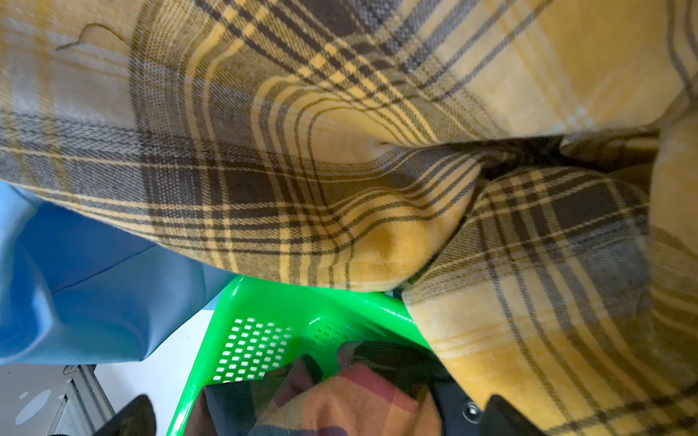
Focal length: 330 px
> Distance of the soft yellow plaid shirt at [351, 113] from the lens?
Approximately 17.4 cm.
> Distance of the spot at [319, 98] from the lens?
Approximately 16.1 cm.
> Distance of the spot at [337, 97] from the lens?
Approximately 15.9 cm.
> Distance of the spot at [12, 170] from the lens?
Approximately 10.6 cm.
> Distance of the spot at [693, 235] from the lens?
Approximately 14.7 cm.
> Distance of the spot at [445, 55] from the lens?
Approximately 12.4 cm.
